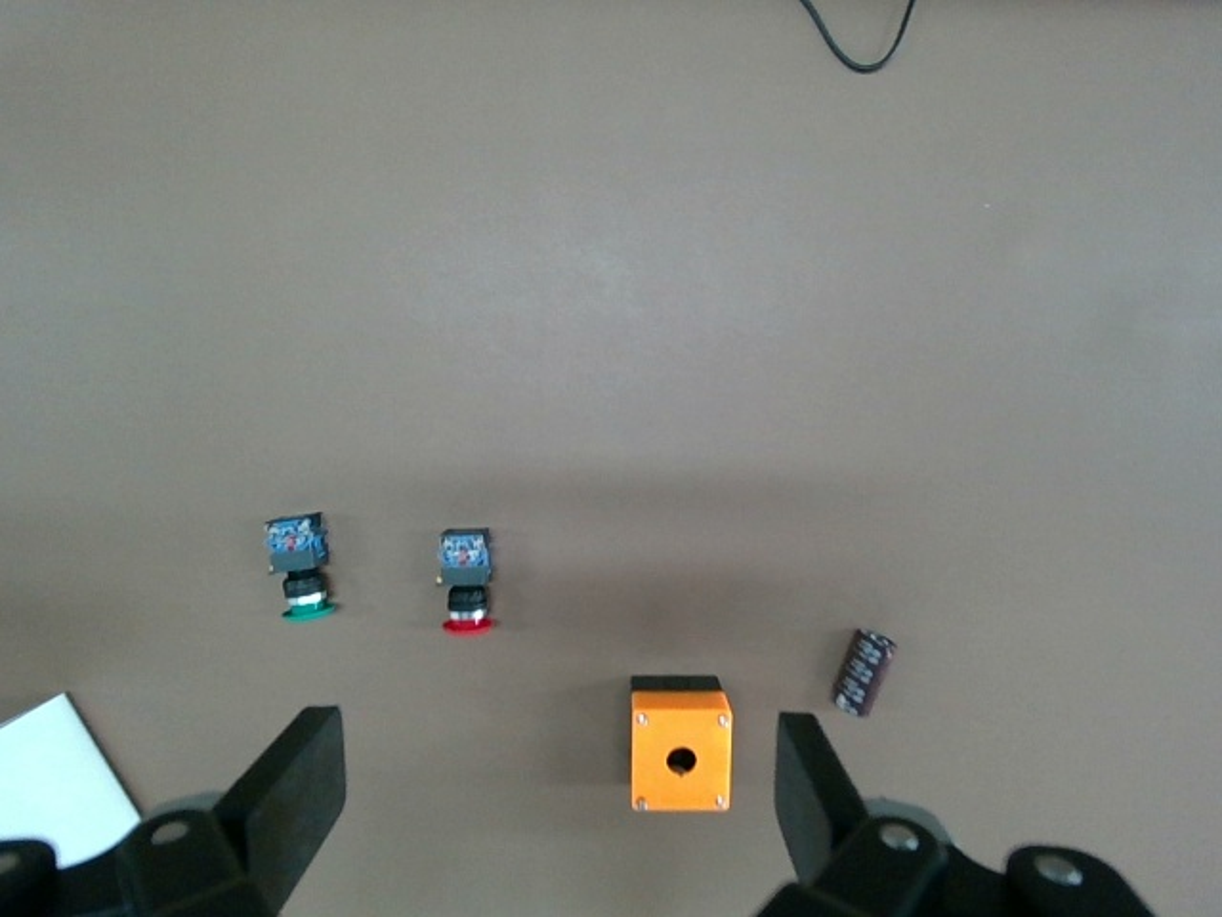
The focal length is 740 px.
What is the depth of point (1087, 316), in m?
0.559
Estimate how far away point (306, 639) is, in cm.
58.6
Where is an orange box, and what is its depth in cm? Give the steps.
Pixel: (680, 711)
Edges: (682, 677), (682, 810)
Span in pixels = 810 − 677 = 133 px
Actual span ≈ 9.7 cm
Distance = focal length × actual span ÷ span in pixels = 740 × 9.7 ÷ 133 = 54.0 cm
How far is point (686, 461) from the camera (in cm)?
57.1
